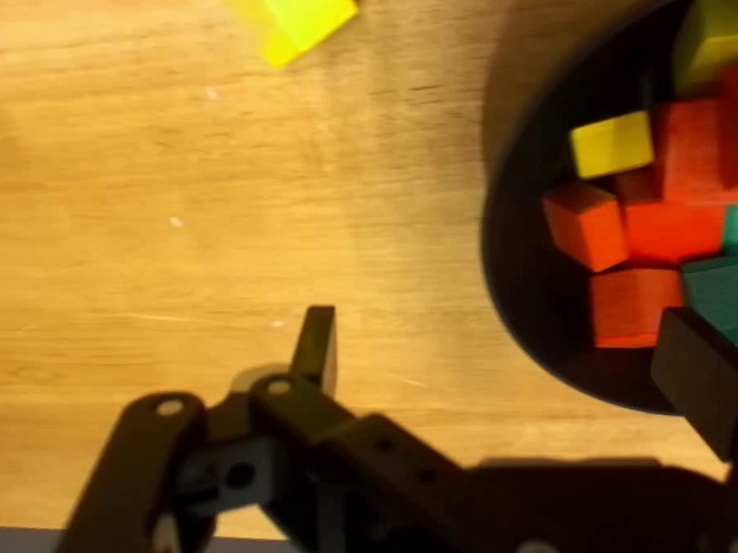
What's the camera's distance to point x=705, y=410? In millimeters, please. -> 134 millimeters
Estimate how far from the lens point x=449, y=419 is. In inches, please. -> 14.0 inches
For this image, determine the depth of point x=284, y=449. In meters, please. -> 0.107 meters
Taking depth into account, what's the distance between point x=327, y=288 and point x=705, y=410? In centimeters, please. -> 20.7 centimeters
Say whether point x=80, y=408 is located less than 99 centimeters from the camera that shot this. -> yes
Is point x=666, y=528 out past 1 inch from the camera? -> yes
